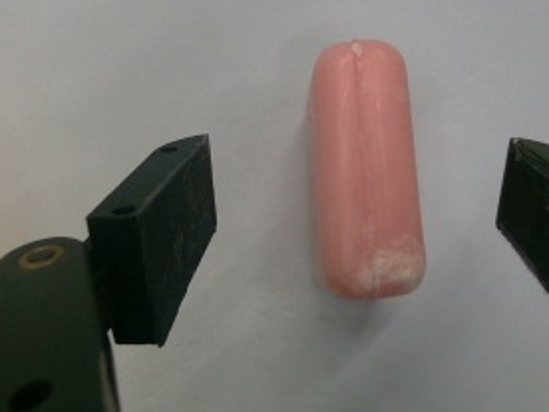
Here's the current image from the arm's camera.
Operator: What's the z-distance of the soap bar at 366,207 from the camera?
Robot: 11.9 centimetres
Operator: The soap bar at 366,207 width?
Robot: 3.0 centimetres
